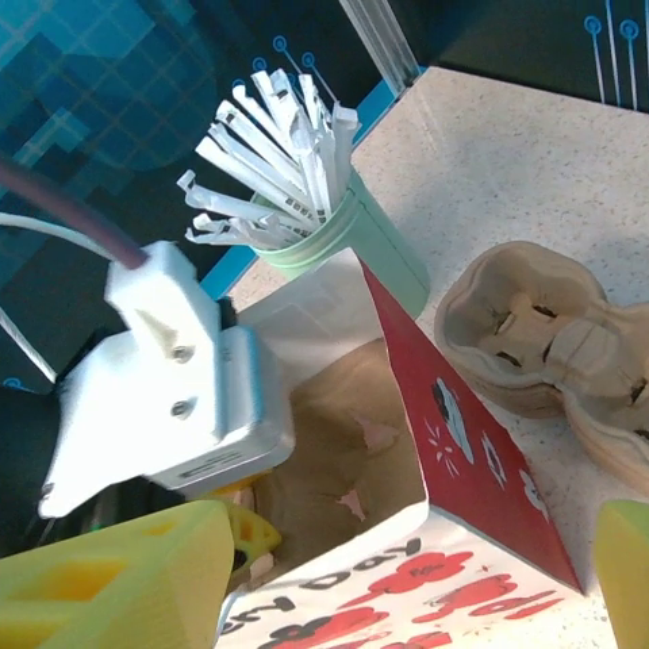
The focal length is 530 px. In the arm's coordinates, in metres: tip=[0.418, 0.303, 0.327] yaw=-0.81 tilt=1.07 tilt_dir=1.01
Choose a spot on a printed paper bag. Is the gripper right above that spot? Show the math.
Printed paper bag: pixel (450, 548)
Where the gripper would land: (612, 622)
Error right in the picture ≈ -0.026 m
Error up in the picture ≈ 0.013 m
Picture right, in the arm's axes = (cos(yaw), sin(yaw)) = (cos(-0.81), sin(-0.81)) = (0.689, -0.724)
Picture up, in the arm's axes = (-sin(yaw), cos(yaw)) = (0.724, 0.689)
Move = error right × picture right + error up × picture up = -0.026 × (0.689, -0.724) + 0.013 × (0.724, 0.689) = (-0.009, 0.028) m
Goal = tip + move = (0.418, 0.303) + (-0.009, 0.028) = (0.409, 0.331) m
Length of the move = √((-0.009)² + 0.028²) = 0.029 m
Lined up (within 0.02 m)? 0.029 ≥ 0.02, so no
